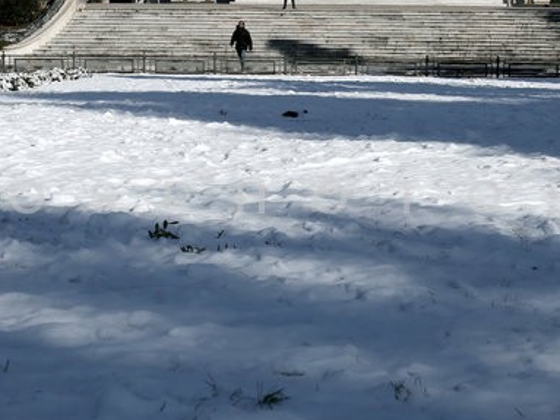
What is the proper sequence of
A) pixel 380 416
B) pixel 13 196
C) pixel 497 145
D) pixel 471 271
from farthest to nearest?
1. pixel 497 145
2. pixel 13 196
3. pixel 471 271
4. pixel 380 416

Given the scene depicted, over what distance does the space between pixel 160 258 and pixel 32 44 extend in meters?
40.8

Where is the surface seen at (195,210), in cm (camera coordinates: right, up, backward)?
(-76, 0, -1019)

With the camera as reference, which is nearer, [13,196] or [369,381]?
[369,381]

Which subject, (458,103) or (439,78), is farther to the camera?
(439,78)

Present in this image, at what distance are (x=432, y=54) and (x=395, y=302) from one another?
3965 cm

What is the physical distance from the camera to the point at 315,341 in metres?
6.10

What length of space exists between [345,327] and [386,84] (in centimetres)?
2638

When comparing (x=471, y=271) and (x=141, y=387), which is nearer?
(x=141, y=387)

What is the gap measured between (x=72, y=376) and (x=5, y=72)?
2931cm

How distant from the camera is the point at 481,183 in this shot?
38.1 ft

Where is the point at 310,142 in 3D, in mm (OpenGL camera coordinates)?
(434, 941, -15568)

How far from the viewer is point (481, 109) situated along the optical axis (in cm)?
2234

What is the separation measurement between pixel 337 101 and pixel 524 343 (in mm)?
18084

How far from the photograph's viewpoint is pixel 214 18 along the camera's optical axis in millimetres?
52101

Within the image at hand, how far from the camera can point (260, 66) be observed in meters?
41.4

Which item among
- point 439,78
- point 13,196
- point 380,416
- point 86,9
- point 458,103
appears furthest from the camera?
point 86,9

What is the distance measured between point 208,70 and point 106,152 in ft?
86.2

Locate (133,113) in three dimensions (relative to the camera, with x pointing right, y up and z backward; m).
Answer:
(-2.59, 1.73, -20.27)

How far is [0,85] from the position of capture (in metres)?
28.7

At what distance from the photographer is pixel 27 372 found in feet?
18.6

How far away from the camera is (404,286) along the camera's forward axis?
728cm

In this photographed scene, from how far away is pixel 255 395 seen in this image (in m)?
5.28
